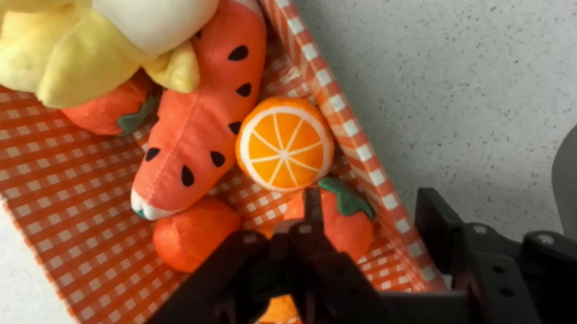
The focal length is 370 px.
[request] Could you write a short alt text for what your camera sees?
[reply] A black gripper above a checkered, fabric-lined container of soft fruit toys on a speckled grey surface.
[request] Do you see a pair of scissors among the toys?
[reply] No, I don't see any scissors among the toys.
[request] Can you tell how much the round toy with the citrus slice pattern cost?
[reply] No, I can't tell its price from this photo.
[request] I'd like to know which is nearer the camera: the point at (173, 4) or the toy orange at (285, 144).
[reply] The point at (173, 4) is nearer the lens.
